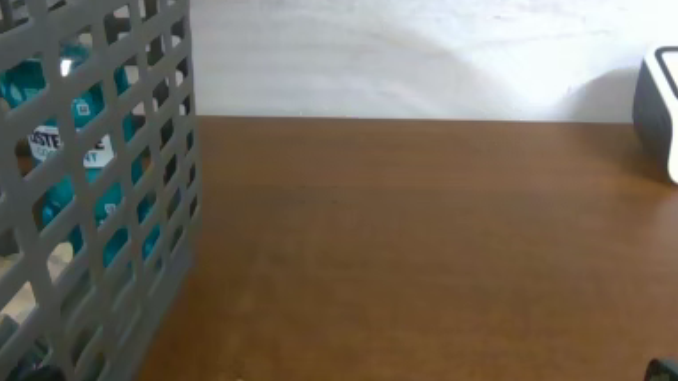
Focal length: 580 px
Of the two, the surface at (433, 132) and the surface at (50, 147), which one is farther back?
surface at (433, 132)
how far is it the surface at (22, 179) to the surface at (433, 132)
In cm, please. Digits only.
46.3
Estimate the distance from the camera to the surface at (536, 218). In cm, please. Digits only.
44.8
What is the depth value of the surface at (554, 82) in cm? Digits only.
59.4
